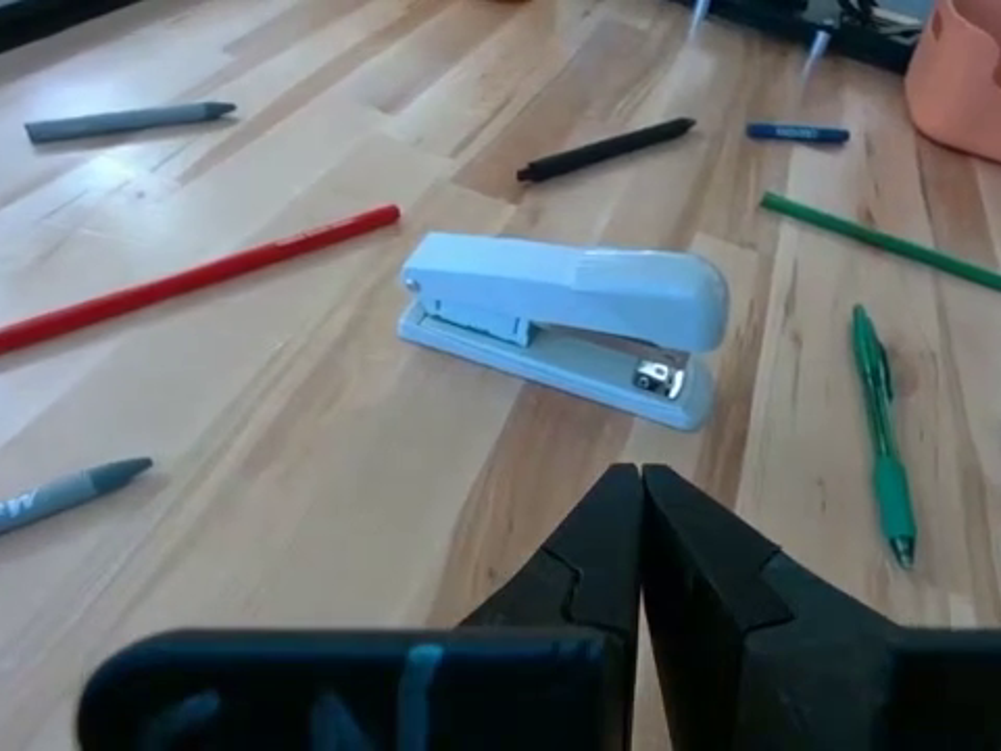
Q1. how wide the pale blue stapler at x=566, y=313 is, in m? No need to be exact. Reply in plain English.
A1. Side to side, the width of the pale blue stapler at x=566, y=313 is about 0.05 metres.

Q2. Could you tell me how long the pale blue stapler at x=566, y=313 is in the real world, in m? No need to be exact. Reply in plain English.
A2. Tip to tip, the pale blue stapler at x=566, y=313 measures about 0.12 metres.

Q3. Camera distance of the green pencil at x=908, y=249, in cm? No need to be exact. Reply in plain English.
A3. The green pencil at x=908, y=249 lies at roughly 38 centimetres from the camera.

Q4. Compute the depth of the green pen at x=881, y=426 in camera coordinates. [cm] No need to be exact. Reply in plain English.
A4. From the lens, the green pen at x=881, y=426 is about 28 centimetres away.

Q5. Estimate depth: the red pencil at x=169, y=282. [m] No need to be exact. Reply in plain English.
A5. The range from the camera to the red pencil at x=169, y=282 is 0.25 metres.

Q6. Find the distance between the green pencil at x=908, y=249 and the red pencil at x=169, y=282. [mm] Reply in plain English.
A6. The actual distance between the green pencil at x=908, y=249 and the red pencil at x=169, y=282 is close to 360 millimetres.

